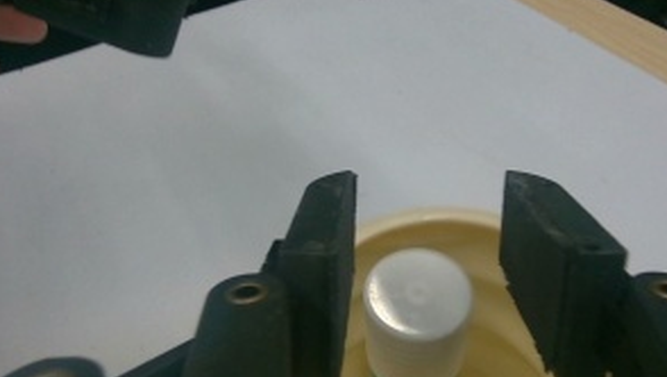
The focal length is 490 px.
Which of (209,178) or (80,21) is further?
(209,178)

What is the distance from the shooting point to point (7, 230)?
0.29 m

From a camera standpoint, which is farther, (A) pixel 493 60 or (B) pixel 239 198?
(A) pixel 493 60

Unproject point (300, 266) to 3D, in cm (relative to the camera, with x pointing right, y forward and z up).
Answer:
(-0.5, 7.2, -1.1)

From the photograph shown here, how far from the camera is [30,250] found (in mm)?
276

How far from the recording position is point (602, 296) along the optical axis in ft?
0.21

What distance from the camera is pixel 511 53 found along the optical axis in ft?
1.17

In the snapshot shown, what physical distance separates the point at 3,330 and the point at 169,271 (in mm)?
76

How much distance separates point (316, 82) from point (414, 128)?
0.274 ft

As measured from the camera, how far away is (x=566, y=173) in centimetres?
27.2

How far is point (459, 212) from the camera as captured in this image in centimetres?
14.7

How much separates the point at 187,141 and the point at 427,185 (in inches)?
6.05

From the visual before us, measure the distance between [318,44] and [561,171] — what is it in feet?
0.68

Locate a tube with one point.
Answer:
(418,348)

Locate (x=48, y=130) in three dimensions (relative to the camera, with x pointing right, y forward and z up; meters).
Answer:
(-0.185, 0.342, 0.038)

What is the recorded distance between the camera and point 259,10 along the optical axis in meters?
0.43

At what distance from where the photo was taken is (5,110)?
36.1 cm

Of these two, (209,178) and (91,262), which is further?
(209,178)
